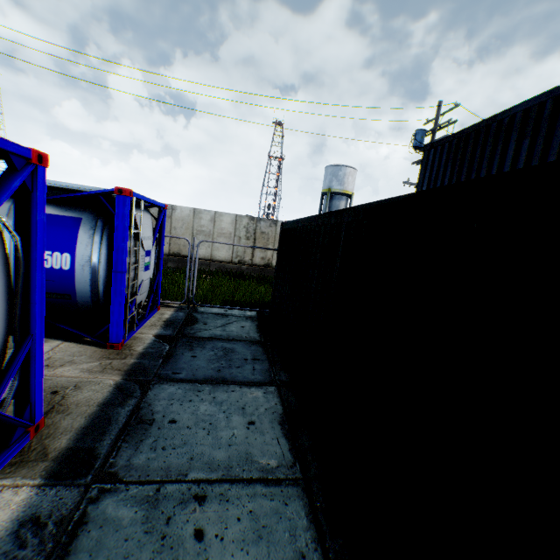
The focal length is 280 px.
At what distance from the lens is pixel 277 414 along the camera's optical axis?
406cm

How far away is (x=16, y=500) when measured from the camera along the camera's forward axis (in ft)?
7.86

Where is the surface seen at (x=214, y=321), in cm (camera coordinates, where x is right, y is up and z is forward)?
(-182, -116, 782)

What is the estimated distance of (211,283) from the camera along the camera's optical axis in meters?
12.5

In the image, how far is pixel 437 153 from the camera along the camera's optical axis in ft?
27.1

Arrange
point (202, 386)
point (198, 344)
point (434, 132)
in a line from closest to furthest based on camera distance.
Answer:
point (202, 386) < point (198, 344) < point (434, 132)

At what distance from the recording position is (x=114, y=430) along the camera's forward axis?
3.33 meters

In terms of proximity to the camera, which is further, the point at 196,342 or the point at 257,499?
the point at 196,342

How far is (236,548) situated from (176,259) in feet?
51.5

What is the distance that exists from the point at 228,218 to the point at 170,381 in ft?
43.4

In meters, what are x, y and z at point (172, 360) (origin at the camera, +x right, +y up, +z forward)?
(-2.00, -1.51, 5.23)

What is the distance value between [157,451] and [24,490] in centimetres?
110

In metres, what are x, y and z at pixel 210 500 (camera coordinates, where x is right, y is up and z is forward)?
(-0.65, -2.07, 2.63)

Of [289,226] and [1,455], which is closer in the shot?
[1,455]

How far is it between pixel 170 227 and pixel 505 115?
15090mm

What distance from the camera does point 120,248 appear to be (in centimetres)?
510

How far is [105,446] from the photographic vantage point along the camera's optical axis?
308 centimetres

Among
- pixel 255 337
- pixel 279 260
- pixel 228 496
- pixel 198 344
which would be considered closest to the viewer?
pixel 228 496

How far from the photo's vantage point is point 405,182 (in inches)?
524

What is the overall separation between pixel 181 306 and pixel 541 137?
9.55 metres

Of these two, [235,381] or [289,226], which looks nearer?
[235,381]

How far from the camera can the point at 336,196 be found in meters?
35.5

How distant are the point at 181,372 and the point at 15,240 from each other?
9.97 ft
